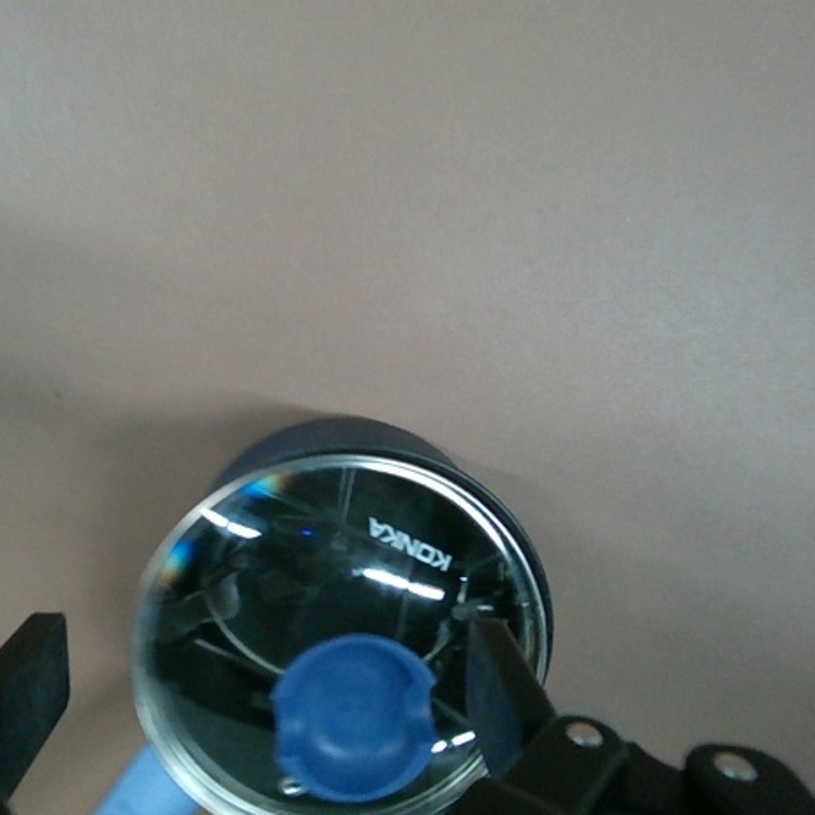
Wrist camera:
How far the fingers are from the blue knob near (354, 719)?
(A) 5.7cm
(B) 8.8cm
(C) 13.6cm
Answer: (B)
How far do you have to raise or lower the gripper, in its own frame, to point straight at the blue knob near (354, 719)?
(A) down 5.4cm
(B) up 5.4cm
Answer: (A)
